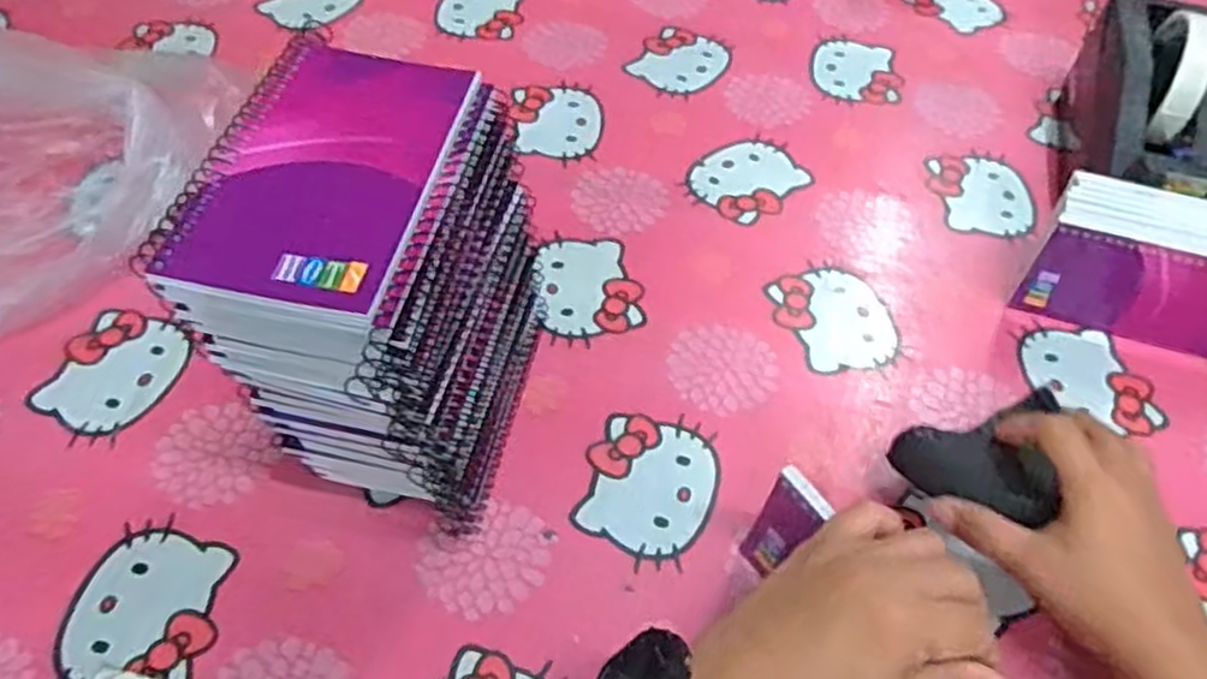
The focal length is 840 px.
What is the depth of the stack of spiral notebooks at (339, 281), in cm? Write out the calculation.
Edge pixels: (476, 72), (316, 476)
True span ≈ 21.1 cm
Span in the image = √((476 - 316)² + (476 - 72)²) = 435 px
Distance = focal length × true span / span in the image = 840 × 21.1 / 435 = 40.7 cm
